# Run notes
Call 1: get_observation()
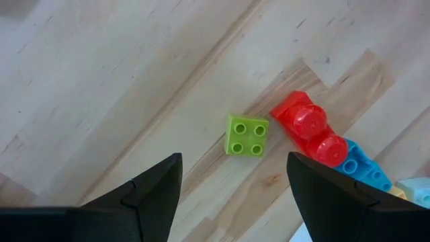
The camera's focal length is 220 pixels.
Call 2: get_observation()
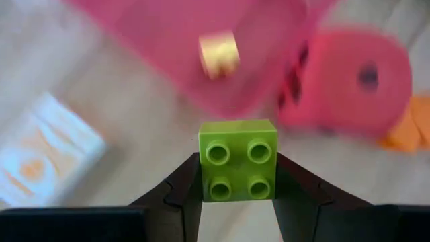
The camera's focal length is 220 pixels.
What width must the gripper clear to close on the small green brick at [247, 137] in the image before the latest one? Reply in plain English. I'd say 3.4 cm.
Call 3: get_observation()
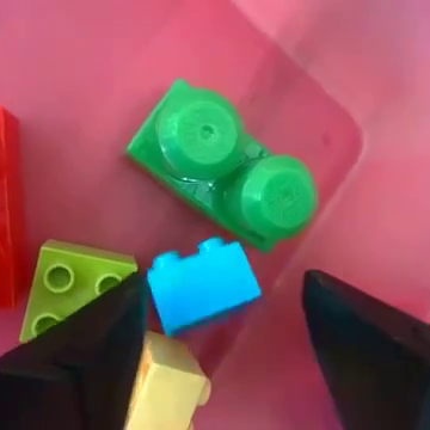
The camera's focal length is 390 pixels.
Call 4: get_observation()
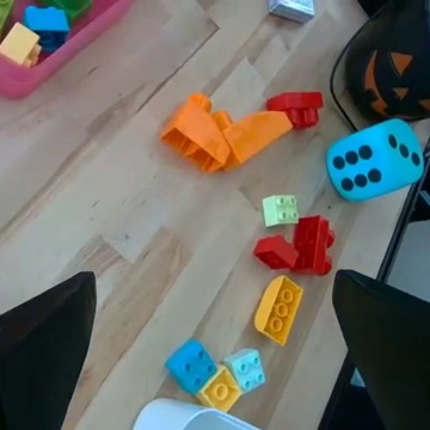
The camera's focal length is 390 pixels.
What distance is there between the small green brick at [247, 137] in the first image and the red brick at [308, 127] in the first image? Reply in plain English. The distance is about 4.8 cm.
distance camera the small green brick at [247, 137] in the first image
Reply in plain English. Depth: 17.9 cm.
